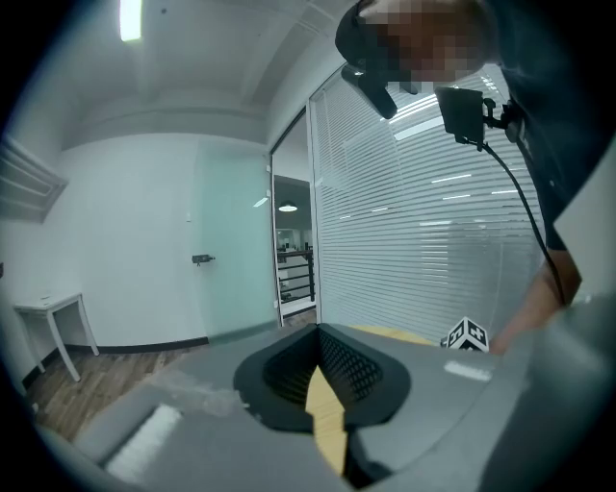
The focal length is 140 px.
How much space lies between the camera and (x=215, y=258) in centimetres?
132.9

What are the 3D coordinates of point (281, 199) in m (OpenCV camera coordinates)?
(-0.455, -0.739, 2.104)

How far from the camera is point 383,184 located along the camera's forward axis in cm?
59.9

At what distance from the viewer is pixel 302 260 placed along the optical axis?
89.77 inches

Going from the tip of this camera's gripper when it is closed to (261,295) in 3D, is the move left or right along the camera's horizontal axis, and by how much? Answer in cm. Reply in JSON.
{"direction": "left", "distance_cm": 60.0}

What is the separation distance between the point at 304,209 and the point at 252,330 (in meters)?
1.91

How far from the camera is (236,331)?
1.41 m

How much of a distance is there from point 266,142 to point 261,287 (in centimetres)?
187.7

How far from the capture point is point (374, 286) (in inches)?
26.27

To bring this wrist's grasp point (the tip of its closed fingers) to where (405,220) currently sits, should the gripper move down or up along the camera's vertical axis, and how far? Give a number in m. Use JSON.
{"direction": "up", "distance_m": 0.169}

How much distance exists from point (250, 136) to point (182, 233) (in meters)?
1.45

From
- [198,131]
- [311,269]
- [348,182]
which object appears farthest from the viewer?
[311,269]

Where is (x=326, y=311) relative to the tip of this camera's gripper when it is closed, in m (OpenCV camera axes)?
(0.096, 0.386, 0.833)

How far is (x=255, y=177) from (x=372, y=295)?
170.8 cm

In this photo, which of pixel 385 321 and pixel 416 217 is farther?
pixel 385 321

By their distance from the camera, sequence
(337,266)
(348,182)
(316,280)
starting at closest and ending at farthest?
(348,182), (337,266), (316,280)

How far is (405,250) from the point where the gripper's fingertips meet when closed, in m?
0.59

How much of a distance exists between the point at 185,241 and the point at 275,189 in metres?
1.38

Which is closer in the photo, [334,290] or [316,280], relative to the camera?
[334,290]

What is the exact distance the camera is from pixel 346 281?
79.9 centimetres

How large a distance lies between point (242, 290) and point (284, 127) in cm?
182.4

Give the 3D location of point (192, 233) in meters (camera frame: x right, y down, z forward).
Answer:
(-1.192, -0.142, 1.217)

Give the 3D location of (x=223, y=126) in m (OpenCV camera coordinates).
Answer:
(-1.105, -1.538, 1.337)

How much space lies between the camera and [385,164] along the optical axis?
1.893ft

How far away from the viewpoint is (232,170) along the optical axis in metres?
1.42

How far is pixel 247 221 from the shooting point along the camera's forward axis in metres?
1.53

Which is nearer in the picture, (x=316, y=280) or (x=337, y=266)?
(x=337, y=266)
